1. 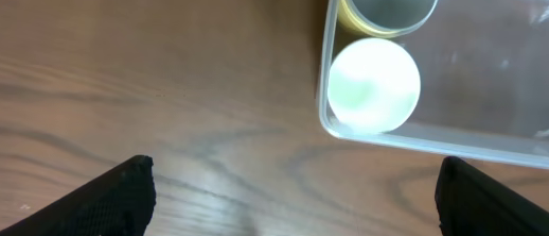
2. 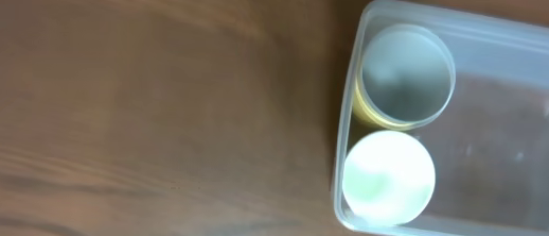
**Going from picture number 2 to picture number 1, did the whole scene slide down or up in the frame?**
Up

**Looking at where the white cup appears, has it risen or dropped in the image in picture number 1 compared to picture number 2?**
Risen

